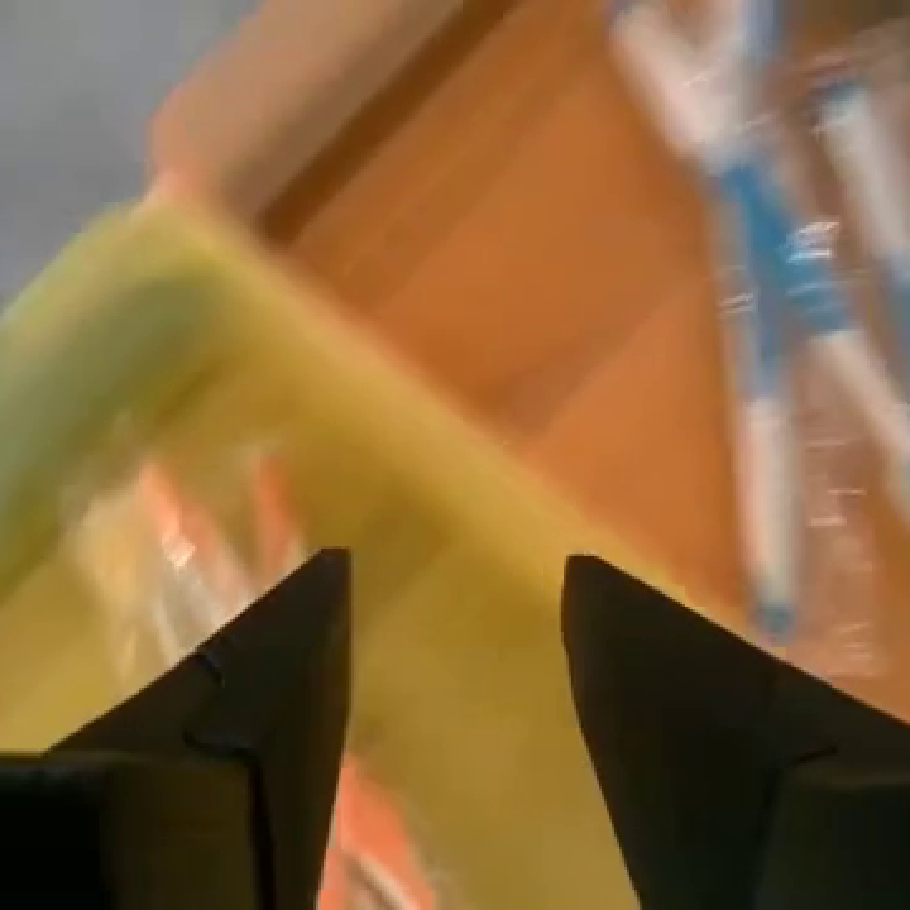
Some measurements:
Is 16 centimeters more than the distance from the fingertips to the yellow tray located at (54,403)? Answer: Yes
